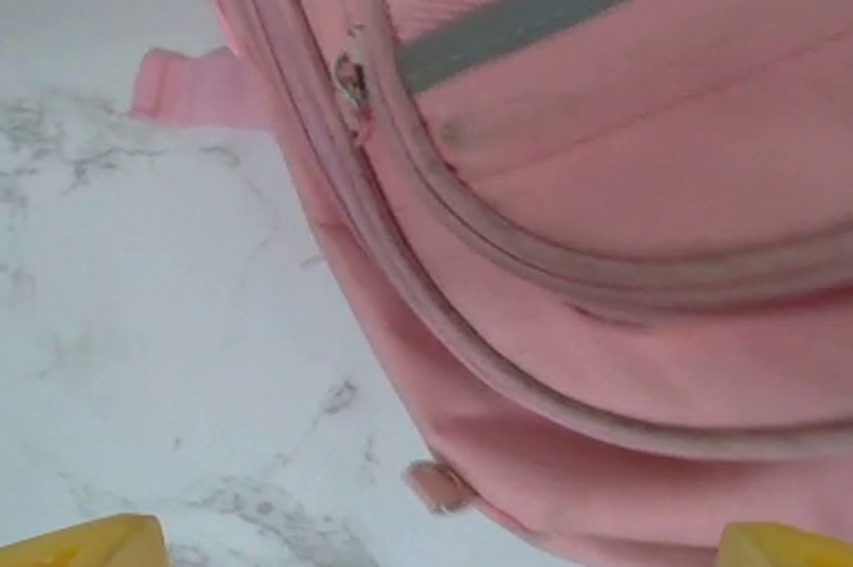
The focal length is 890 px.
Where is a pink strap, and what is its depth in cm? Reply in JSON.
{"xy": [183, 91], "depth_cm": 32.4}
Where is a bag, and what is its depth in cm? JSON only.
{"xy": [694, 25], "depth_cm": 14.5}
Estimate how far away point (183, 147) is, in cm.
32.1
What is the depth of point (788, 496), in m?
0.16
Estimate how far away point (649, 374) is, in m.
0.15
